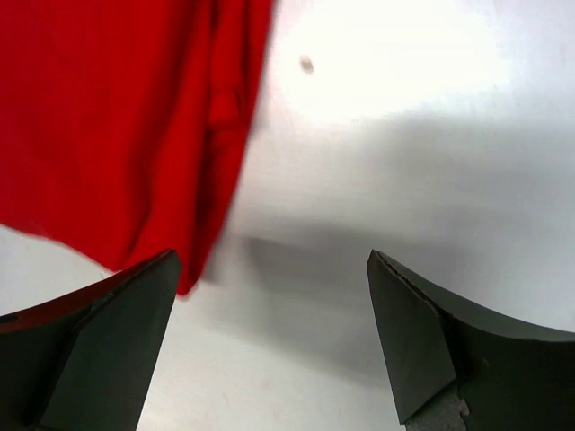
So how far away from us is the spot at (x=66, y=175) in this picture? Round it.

about 18 cm

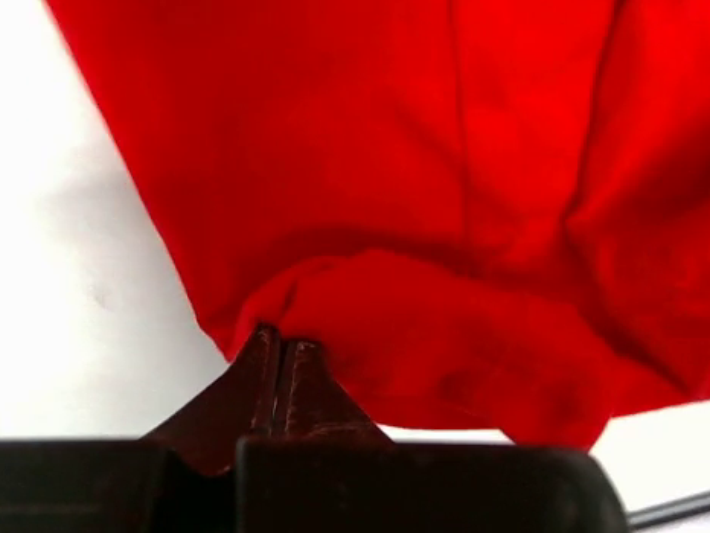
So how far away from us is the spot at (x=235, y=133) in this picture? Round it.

about 15 cm

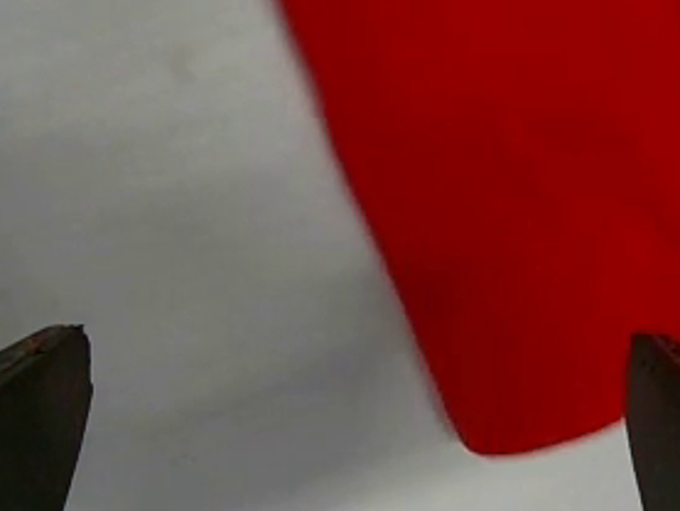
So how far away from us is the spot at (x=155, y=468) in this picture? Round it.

about 22 cm

